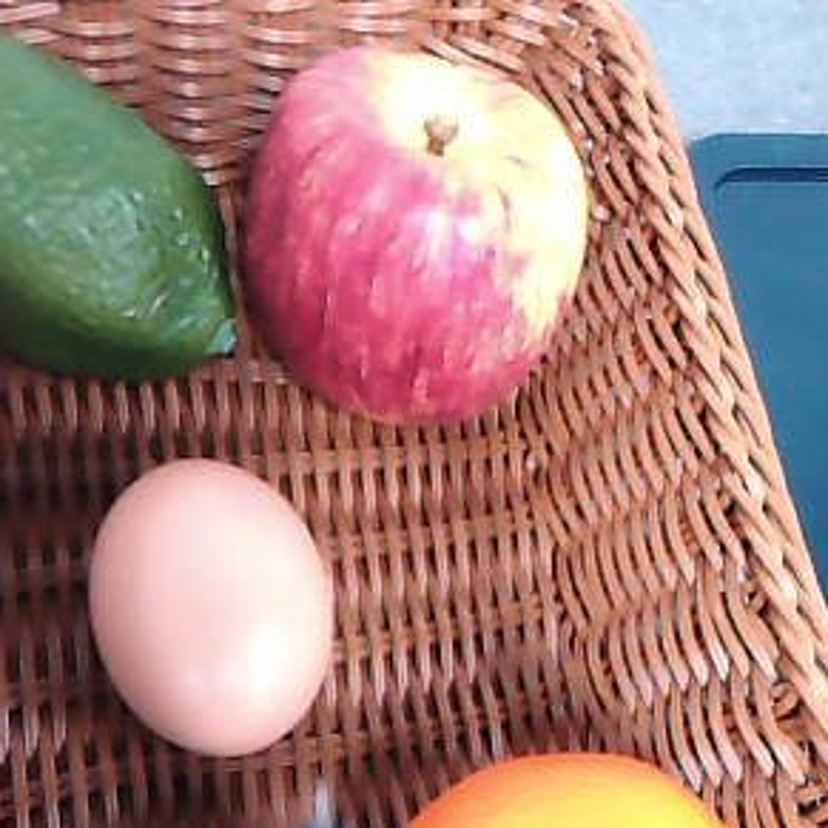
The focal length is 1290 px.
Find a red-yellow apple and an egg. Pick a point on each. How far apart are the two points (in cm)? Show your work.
Red-yellow apple: pixel (416, 189), depth: about 24.7 cm
Egg: pixel (209, 573), depth: about 23.9 cm
Offset in the image plane: about 8.2 cm
Depth offset = 24.7 - 23.9 = 0.8 cm
Distance = sqrt(offset in the image plane^2 + depth offset^2) = sqrt(8.2^2 + 0.8^2) = 8.2 cm
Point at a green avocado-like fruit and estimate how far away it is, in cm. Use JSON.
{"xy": [18, 192], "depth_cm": 24.1}
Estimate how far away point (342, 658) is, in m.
0.281
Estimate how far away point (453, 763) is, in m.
0.282
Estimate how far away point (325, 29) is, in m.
0.300
